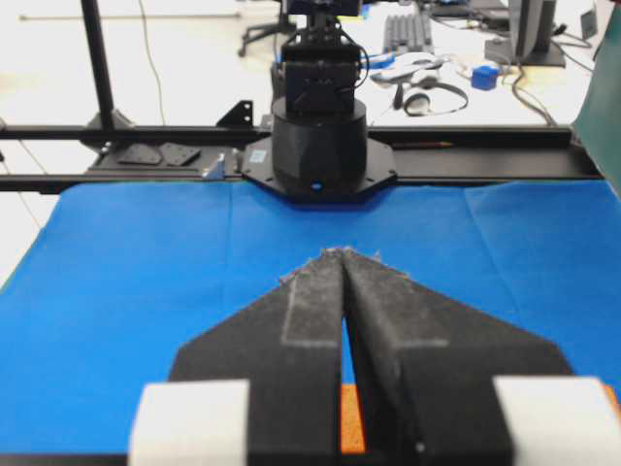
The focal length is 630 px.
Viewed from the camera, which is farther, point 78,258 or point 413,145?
point 413,145

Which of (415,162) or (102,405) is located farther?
(415,162)

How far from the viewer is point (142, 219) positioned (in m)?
0.572

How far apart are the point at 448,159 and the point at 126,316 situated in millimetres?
393

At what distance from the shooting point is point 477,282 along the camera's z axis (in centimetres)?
48.8

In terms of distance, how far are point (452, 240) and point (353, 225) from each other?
0.086m

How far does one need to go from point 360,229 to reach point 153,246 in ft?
0.587

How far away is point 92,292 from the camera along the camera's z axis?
48.6cm

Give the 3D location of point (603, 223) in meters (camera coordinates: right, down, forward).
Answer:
(0.261, -0.016, 0.555)

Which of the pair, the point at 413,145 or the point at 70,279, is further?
the point at 413,145

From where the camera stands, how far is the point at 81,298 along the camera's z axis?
481mm

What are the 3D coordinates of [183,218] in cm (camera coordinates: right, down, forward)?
(-11.2, -2.1, 57.3)

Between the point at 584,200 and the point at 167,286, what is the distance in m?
0.390

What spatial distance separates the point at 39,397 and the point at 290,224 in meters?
0.252

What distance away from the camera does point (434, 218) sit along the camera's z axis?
0.570m

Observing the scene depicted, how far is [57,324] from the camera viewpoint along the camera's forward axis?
457 millimetres

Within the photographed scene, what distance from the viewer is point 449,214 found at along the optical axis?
1.891 ft

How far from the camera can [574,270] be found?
1.631ft

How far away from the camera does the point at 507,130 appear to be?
2.346 feet

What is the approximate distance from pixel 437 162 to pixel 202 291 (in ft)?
1.057

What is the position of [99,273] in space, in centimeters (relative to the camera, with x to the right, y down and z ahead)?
(-16.7, 2.5, 50.7)
